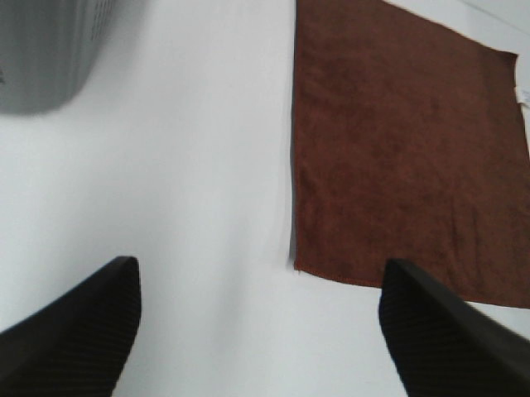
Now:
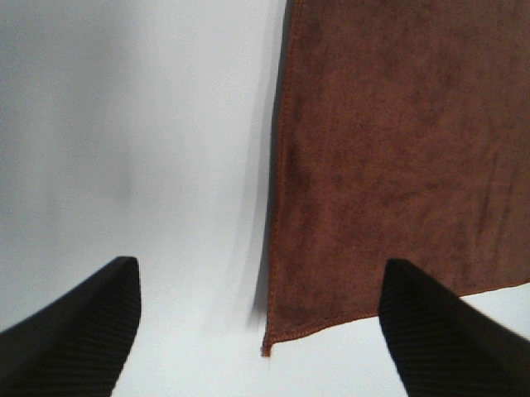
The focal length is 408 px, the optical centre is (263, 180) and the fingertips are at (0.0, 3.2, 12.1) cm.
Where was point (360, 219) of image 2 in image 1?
[352, 217]
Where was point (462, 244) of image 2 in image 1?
[442, 255]
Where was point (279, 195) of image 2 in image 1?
[298, 191]
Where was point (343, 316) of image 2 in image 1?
[351, 279]
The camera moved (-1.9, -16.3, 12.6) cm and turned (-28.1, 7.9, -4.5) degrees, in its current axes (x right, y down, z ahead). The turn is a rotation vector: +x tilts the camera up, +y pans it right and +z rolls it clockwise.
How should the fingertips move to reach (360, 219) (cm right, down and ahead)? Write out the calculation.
In image 1: (352, 217)
Lens distortion: small
Without the rotation = (352, 217) rotated by (28.1, -7.9, 4.5) degrees = (303, 14)
Disparity in y = 14 − 219 = -205 px
Pixels from centre = 14 − 180 = -166 px
Depth = (focal length × move down − pixels from centre × move ahead) ÷ disparity = (408 × (-16.3) − (-166) × 12.6) ÷ (-205) = (-6650.4 − (-2091.6)) ÷ (-205) = -4558.8 ÷ (-205) = 22.2 cm
Right of the camera = (x − centre x) × depth ÷ focal length = (360 − 263) × 22.2 ÷ 408 = 5.3 cm
Down from the camera = (y − centre y) × depth ÷ focal length = (219 − 180) × 22.2 ÷ 408 = 2.1 cm
Offset = (right, down, depth) − fingertips = (5.3, 2.1, 22.2) − (0.0, 3.2, 12.1) = (5.3, -1.1, 10.1) cm
Between the fingers? no
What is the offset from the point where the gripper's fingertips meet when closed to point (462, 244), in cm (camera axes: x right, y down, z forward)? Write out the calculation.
In image 1: (442, 255)
Lens distortion: small
Without the rotation = (442, 255) rotated by (28.1, -7.9, 4.5) degrees = (383, 63)
Disparity in y = 63 − 244 = -181 px
Pixels from centre = 63 − 180 = -117 px
Depth = (focal length × move down − pixels from centre × move ahead) ÷ disparity = (408 × (-16.3) − (-117) × 12.6) ÷ (-181) = (-6650.4 − (-1474.2)) ÷ (-181) = -5176.2 ÷ (-181) = 28.6 cm
Right of the camera ≈ 13.8 cm
Down from the camera ≈ 4.4 cm
Offset = (right, down, depth) − fingertips = (13.8, 4.4, 28.6) − (0.0, 3.2, 12.1) = (13.8, 1.2, 16.5) cm
Between the fingers? no
